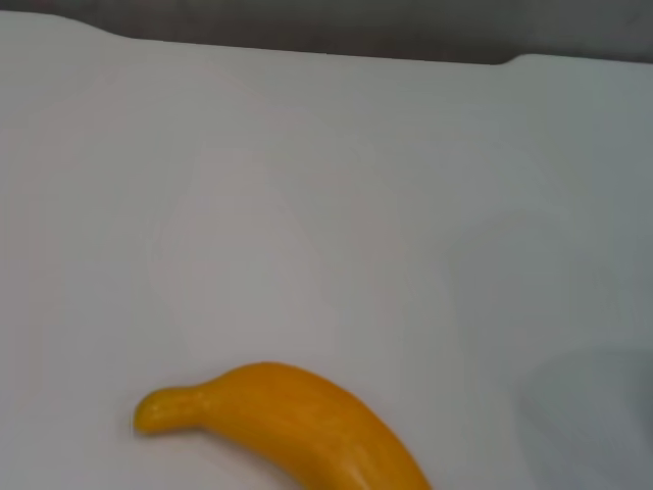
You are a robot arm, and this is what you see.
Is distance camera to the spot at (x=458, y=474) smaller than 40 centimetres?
yep

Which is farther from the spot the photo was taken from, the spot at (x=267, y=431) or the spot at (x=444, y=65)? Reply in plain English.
Comparing the spot at (x=267, y=431) with the spot at (x=444, y=65), the object at greater depth is the spot at (x=444, y=65).

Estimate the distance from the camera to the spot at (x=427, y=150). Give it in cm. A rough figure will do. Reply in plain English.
The estimated depth of the spot at (x=427, y=150) from the camera is 41 centimetres.

